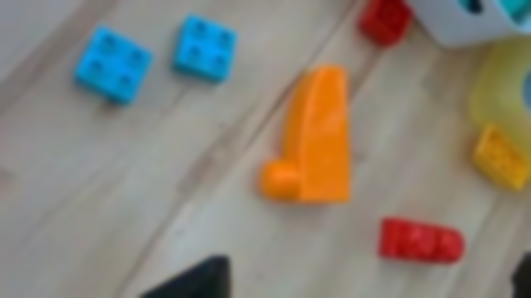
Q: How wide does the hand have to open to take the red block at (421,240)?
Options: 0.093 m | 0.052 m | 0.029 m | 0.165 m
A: 0.029 m
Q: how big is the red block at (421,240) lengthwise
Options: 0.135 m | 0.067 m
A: 0.067 m
